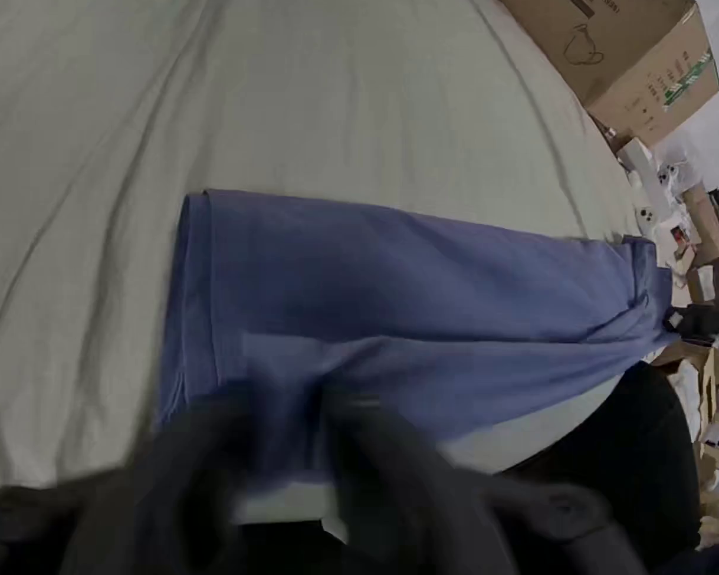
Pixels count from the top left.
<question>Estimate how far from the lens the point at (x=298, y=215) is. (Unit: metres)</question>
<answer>0.181 metres</answer>
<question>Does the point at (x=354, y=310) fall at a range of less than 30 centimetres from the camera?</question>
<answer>Yep</answer>
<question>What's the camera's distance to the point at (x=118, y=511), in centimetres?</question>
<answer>4.4 centimetres</answer>
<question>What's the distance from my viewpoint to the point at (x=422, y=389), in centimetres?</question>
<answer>19.0 centimetres</answer>
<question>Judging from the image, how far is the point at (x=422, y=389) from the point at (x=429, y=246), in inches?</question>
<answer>3.6 inches</answer>
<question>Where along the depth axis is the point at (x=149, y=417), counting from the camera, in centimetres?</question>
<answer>12.0 centimetres</answer>
